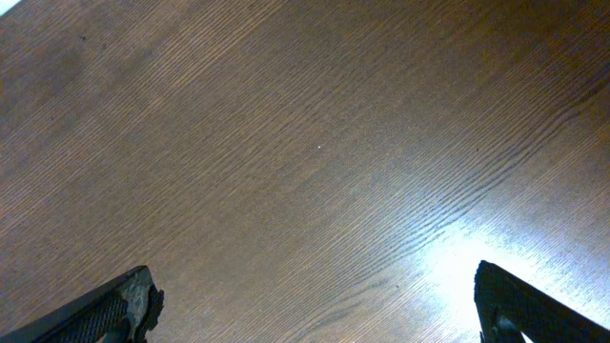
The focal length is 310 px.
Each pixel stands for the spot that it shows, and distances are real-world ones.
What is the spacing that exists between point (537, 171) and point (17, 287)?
522 millimetres

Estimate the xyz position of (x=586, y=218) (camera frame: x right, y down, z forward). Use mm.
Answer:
(301, 51, 325)

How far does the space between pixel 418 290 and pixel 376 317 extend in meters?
0.052

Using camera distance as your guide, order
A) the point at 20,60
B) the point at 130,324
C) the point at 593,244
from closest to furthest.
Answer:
1. the point at 130,324
2. the point at 20,60
3. the point at 593,244

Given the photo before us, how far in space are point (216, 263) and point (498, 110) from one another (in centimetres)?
32.0

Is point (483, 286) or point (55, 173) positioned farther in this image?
point (55, 173)

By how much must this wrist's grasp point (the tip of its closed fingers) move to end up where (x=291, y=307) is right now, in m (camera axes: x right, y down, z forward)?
(-0.011, 0.101, 0.211)

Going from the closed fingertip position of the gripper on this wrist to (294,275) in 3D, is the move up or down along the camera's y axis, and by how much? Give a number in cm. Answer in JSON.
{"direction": "down", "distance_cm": 6.9}

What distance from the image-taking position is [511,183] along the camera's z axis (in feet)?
1.039

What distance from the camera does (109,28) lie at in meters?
0.282

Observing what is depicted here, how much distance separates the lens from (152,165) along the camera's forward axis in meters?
0.290

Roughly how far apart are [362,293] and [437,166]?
14.9 centimetres

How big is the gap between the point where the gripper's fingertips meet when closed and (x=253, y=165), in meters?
0.211

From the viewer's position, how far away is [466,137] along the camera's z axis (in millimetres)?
311

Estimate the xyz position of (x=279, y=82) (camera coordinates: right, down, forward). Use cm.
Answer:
(-2.1, -8.4, 29.5)

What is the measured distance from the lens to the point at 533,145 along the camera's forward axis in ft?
1.039

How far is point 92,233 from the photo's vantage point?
0.949 ft

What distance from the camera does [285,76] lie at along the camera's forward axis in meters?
0.295

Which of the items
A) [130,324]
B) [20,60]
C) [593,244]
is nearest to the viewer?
[130,324]

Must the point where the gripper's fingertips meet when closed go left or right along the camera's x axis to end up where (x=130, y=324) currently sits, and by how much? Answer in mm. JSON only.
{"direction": "left", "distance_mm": 44}

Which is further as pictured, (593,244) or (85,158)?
(593,244)

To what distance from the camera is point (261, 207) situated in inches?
11.79

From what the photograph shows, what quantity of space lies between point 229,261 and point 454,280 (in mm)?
230

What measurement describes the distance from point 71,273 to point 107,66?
19.8 cm

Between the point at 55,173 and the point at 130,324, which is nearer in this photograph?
the point at 130,324

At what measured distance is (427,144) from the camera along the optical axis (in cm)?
30.8

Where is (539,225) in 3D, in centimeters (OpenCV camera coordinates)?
(24.9, 5.8, 32.1)
